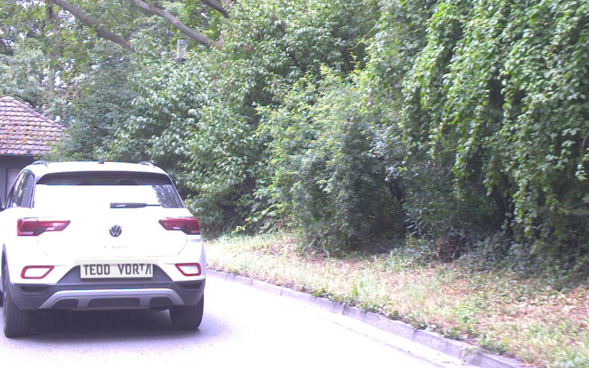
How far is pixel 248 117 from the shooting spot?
20052 mm

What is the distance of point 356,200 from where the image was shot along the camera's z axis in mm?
15563

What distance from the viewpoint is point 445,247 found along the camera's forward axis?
1422cm

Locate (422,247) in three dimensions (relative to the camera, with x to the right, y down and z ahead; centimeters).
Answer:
(159, 78, 1534)

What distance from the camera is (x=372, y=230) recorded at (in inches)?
623

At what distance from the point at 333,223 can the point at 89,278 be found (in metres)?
7.20

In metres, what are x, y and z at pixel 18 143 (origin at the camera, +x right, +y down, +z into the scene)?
(-8.61, -1.27, 38.66)

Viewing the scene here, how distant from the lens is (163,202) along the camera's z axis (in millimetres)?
10426

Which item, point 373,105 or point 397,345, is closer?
point 397,345

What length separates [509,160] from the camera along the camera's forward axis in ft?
38.4

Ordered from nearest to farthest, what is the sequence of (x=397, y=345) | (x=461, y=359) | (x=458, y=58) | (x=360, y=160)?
(x=461, y=359) < (x=397, y=345) < (x=458, y=58) < (x=360, y=160)

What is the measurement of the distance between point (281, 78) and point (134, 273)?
386 inches

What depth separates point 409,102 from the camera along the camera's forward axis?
13577 mm

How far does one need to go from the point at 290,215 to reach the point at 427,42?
6.52 m

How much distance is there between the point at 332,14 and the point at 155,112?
454cm

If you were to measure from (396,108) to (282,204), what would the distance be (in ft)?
18.5

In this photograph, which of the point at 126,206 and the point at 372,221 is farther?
the point at 372,221

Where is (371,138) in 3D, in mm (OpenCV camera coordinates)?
(969, -572, 15483)

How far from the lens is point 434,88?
40.7 ft

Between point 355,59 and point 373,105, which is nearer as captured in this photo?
point 373,105

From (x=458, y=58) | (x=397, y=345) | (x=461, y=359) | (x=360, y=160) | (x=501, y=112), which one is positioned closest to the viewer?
(x=461, y=359)

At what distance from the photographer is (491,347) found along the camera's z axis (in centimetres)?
912

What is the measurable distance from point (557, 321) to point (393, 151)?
5.61 metres
